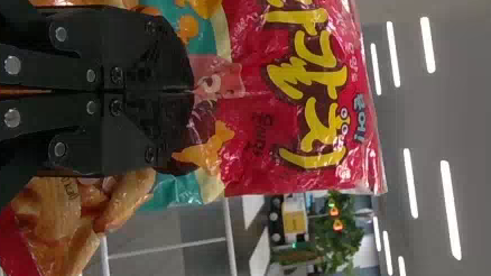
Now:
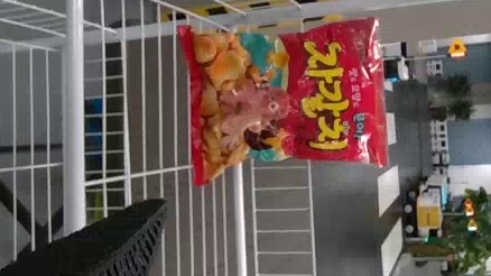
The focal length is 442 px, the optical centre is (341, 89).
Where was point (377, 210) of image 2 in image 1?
[243, 223]
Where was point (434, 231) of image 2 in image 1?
[301, 236]
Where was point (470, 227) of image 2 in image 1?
[335, 226]
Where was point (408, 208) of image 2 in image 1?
[273, 216]
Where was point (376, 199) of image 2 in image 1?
[241, 212]
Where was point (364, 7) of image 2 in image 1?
out of view
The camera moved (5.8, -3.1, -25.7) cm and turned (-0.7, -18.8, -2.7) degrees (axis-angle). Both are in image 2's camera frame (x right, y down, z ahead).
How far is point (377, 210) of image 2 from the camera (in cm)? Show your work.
In image 1: (243, 223)
Lens distortion: small
Corrected for the turn = (243, 223) rotated by (0.7, 18.8, 2.7) degrees = (384, 213)
Parallax in x = 384 - 377 = 7 px, too small to triangulate
Depth ≈ 622.5 cm
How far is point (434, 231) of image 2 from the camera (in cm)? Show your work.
In image 1: (301, 236)
Lens distortion: small
Corrected for the turn = (301, 236) rotated by (0.7, 18.8, 2.7) degrees = (441, 235)
Parallax in x = 441 - 434 = 7 px, too small to triangulate
Depth ≈ 790.5 cm
